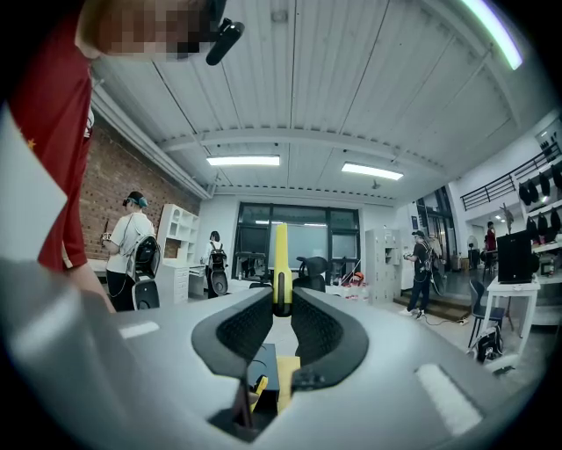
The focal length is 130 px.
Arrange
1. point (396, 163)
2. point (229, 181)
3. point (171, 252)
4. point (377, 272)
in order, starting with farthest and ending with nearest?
point (229, 181) → point (377, 272) → point (171, 252) → point (396, 163)

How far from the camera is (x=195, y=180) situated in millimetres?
3173

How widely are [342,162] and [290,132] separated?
120.0 centimetres

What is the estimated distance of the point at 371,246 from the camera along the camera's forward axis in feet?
9.574

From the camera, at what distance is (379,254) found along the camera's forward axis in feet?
8.906

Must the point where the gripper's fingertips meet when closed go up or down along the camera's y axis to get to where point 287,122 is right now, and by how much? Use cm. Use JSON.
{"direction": "up", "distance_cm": 143.4}

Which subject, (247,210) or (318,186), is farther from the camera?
(247,210)

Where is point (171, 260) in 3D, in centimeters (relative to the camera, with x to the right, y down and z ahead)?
(-233.2, 79.4, 226.1)

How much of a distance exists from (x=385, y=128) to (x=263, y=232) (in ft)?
11.533

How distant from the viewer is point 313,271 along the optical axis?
89.5 cm

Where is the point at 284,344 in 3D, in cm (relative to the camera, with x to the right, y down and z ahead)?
(2.0, 150.1, 129.0)

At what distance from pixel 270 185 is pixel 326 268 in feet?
9.328

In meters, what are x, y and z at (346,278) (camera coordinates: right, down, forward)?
(1.763, 1.524, 3.295)

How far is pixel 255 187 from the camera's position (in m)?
3.578

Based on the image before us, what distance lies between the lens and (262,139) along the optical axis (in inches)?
66.54

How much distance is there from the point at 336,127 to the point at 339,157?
0.681m

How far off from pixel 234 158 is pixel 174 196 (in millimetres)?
1861

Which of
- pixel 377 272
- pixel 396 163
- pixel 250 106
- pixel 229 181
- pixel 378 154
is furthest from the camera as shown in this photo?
pixel 229 181

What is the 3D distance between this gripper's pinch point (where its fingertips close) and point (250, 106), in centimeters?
199.0

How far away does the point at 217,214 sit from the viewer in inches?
140.32

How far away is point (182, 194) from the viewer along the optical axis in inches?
108.35

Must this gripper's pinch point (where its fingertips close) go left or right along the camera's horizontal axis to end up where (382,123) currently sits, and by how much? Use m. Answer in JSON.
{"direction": "right", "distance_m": 1.373}

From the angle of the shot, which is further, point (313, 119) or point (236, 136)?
point (236, 136)

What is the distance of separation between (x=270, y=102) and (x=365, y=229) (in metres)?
3.587

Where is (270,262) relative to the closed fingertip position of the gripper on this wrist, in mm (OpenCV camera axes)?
(-339, 1050, 3499)

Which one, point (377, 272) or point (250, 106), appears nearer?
point (250, 106)

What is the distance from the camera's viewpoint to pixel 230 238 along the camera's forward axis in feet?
11.256
